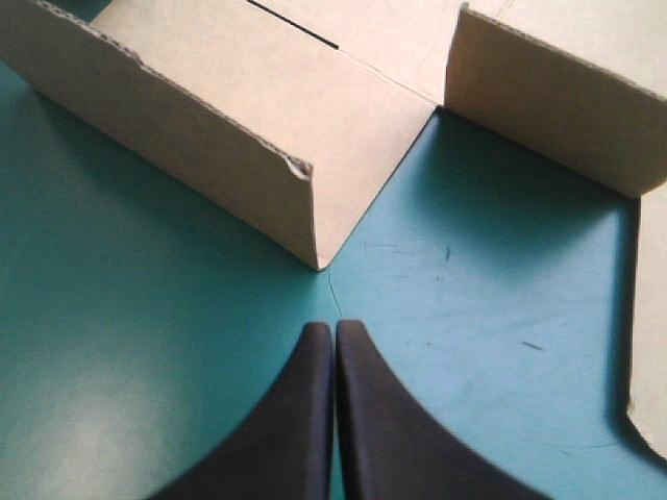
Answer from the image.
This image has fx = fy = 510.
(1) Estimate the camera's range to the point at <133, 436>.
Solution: ~20.4 centimeters
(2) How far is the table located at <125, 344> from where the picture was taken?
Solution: ~21.7 centimeters
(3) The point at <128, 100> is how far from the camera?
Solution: ~18.2 centimeters
